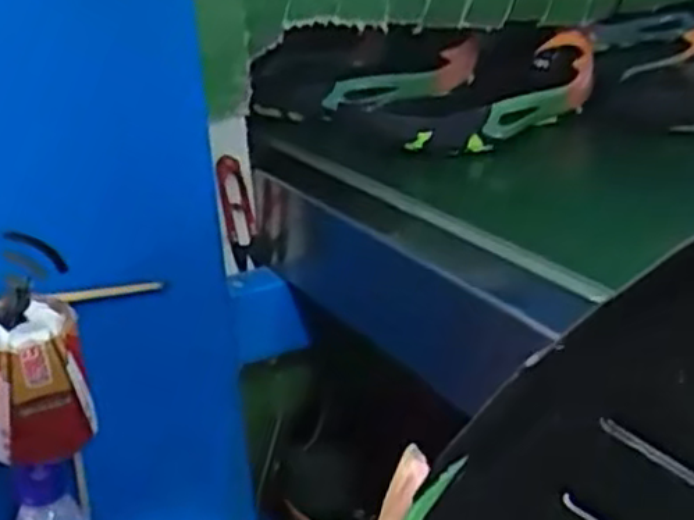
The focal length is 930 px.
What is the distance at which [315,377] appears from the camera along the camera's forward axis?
76.3 cm

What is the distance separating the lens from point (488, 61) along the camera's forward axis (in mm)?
882

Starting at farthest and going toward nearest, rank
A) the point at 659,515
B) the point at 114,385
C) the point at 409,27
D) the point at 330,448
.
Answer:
the point at 330,448, the point at 409,27, the point at 114,385, the point at 659,515

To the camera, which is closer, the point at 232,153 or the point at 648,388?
the point at 648,388

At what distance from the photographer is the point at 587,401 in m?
0.197

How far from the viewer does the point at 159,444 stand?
0.676 metres

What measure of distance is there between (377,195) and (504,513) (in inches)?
17.06

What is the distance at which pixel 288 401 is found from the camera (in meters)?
0.802

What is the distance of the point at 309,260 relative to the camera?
65.8 cm

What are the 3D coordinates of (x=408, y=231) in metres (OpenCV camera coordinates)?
(0.036, -0.017, 0.555)

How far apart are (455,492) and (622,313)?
0.052 meters

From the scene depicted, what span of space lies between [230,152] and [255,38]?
0.275ft

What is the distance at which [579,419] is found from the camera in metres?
0.196

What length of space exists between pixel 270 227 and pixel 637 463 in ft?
1.712

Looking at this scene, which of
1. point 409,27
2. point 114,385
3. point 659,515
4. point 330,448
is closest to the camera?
point 659,515

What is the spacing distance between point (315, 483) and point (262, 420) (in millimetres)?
87

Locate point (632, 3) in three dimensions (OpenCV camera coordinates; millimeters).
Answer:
(246, -222, 813)

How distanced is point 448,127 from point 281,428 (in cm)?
32.8

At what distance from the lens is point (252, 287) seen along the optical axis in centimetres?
68.7

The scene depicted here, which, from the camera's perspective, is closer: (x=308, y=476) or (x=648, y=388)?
(x=648, y=388)

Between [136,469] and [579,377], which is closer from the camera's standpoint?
[579,377]

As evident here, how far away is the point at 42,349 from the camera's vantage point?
0.541 metres

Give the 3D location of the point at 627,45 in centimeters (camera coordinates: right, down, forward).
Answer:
(30.7, -23.5, 102.8)
